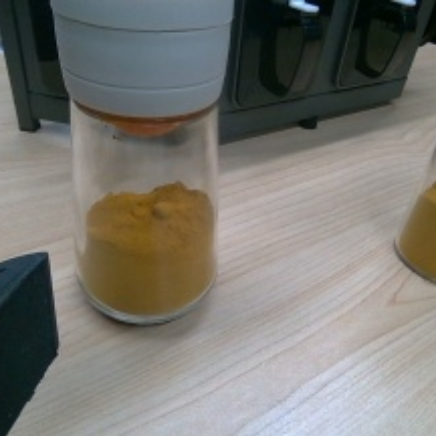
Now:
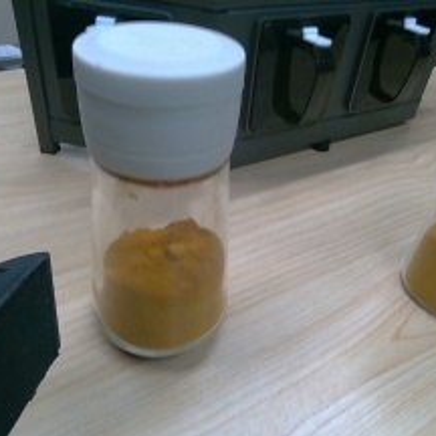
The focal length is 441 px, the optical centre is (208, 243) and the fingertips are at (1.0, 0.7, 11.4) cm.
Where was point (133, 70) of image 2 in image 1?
out of view
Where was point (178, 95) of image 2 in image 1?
[165, 16]
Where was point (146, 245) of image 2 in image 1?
[131, 205]
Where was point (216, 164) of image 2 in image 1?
[205, 103]
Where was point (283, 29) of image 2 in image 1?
out of view
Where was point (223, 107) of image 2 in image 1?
[212, 34]
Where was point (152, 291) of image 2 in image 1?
[138, 248]
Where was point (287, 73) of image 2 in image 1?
[274, 43]
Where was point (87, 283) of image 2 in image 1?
[71, 253]
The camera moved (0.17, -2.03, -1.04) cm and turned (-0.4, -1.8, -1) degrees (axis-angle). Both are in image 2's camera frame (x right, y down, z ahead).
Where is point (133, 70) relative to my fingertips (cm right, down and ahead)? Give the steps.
In image 1: out of view, so can't triangulate
Estimated depth ≈ 13.3 cm
Right of the camera = (x − centre x) × depth ÷ focal length = (133 − 208) × 13.3 ÷ 441 = -2.3 cm
Down from the camera = (y − centre y) × depth ÷ focal length = (70 − 243) × 13.3 ÷ 441 = -5.2 cm
Offset = (right, down, depth) − fingertips = (-2.3, -5.2, 13.3) − (1.0, 0.7, 11.4) = (-3.3, -5.9, 1.9) cm
Between the fingers? no
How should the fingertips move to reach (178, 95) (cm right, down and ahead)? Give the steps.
In image 1: (165, 16)
Lens distortion: small
With the camera's turn undone = (165, 16) rotated by (0.4, 1.8, 1) degrees = (183, 12)
Shift in y = 12 − 95 = -83 px
Pixels from centre = 12 − 243 = -231 px
Depth = (focal length × move down − pixels from centre × move ahead) ÷ shift = (441 × (-2.03) − (-231) × (-1.04)) ÷ (-83) = (-895.23 − 240.24) ÷ (-83) = -1135.47 ÷ (-83) = 13.7 cm
Right of the camera = (x − centre x) × depth ÷ focal length = (178 − 208) × 13.7 ÷ 441 = -0.9 cm
Down from the camera = (y − centre y) × depth ÷ focal length = (95 − 243) × 13.7 ÷ 441 = -4.6 cm
Offset = (right, down, depth) − fingertips = (-0.9, -4.6, 13.7) − (1.0, 0.7, 11.4) = (-1.9, -5.3, 2.3) cm
Between the fingers? no
